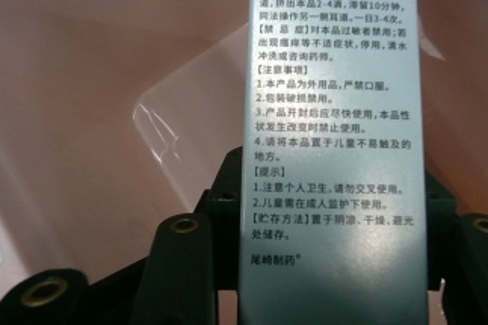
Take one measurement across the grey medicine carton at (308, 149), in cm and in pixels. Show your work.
Actual span ≈ 3.9 cm
Edge pixels: (245, 149), (422, 149)
Apparent span = 422 − 245 = 177 px
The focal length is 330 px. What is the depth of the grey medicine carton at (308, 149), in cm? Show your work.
Depth = focal length × actual span / apparent span = 330 × 3.9 / 177 = 7.3 cm
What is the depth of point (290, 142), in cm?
7.3
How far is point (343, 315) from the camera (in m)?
0.07
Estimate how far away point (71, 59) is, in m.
0.15
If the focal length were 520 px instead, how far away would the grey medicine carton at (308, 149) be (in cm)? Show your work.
Depth = focal length × actual span / apparent span = 520 × 3.9 / 177 = 11.5 cm
